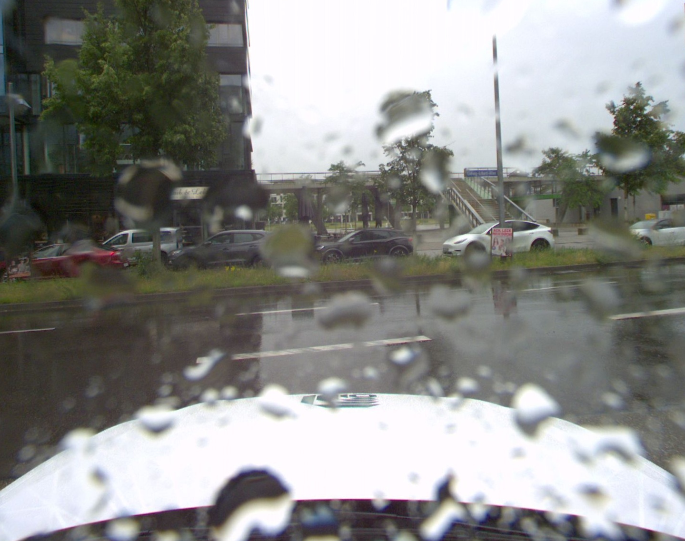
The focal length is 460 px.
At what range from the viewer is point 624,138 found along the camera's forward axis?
16.3 m

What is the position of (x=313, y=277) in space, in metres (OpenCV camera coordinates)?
(-0.80, 0.13, 12.69)

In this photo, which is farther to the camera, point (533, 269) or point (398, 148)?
point (398, 148)

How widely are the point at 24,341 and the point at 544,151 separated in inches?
3168

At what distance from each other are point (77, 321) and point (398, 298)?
816 cm

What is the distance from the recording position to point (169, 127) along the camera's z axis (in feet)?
41.9

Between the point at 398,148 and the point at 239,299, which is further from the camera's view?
the point at 398,148

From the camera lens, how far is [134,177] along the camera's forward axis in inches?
1048

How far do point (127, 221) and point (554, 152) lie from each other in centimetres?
6771

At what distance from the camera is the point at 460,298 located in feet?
44.4

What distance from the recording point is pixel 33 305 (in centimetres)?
1081

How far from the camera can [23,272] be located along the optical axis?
578 inches

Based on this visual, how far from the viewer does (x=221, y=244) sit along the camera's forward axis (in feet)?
56.4

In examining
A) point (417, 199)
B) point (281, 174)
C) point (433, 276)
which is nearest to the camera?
point (433, 276)

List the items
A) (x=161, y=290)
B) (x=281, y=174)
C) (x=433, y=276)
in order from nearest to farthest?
(x=161, y=290), (x=433, y=276), (x=281, y=174)

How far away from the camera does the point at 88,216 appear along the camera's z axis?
32.8 m

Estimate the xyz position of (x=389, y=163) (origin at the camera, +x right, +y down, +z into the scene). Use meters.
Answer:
(1.65, -3.79, 16.14)

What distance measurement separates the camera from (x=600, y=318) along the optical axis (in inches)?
281

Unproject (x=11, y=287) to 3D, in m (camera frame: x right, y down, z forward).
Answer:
(-9.57, 0.45, 13.24)

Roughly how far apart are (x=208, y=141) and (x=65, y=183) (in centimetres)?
1763

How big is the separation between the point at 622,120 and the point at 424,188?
8080mm

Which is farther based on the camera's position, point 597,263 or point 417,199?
point 417,199

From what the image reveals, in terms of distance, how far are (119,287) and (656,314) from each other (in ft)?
37.4
